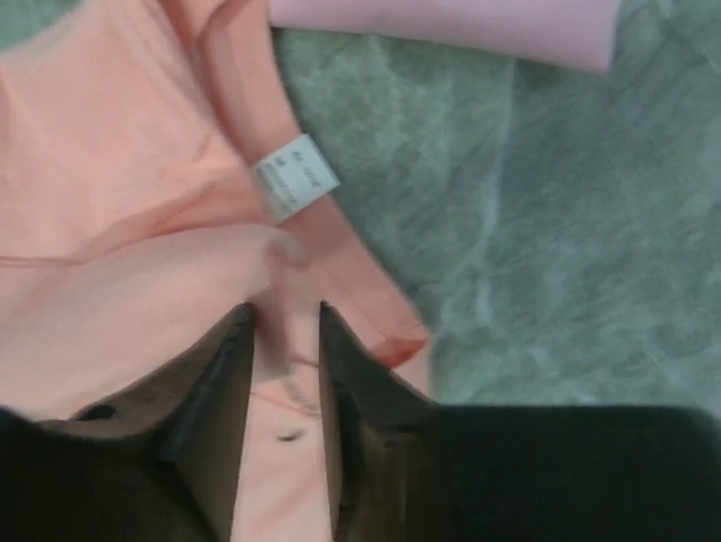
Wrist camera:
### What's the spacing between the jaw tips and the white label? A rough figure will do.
~8 centimetres.

